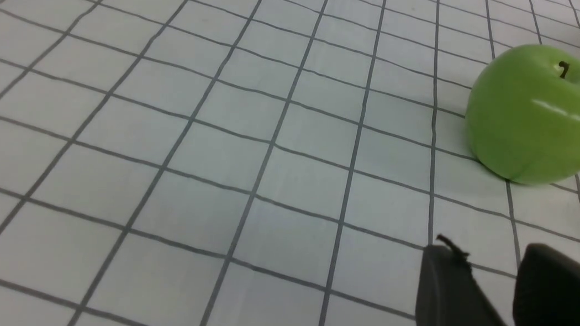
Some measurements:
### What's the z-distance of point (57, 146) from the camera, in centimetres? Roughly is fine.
26

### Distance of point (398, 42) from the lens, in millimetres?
390

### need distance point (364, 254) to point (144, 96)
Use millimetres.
154

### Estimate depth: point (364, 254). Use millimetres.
249

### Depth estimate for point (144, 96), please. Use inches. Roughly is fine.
11

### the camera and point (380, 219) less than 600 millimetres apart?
yes

